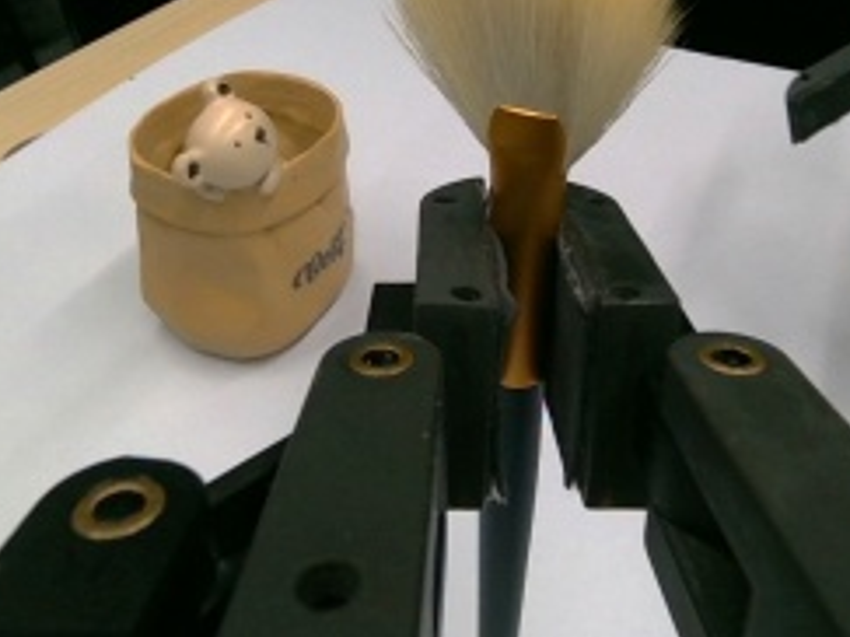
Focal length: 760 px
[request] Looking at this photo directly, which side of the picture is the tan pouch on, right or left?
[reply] left
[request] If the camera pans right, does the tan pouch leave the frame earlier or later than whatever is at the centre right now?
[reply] earlier
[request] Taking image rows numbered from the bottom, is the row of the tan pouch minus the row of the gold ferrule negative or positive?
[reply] negative
